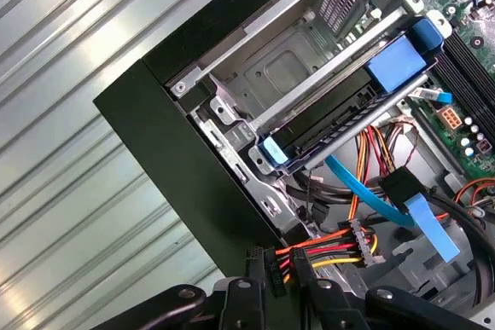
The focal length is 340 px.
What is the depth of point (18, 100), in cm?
36.8
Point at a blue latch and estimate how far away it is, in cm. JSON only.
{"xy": [396, 59], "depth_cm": 18.4}
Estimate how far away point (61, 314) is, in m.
0.366
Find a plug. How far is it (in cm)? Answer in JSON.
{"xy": [277, 273], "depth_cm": 16.7}
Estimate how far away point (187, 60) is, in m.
0.176
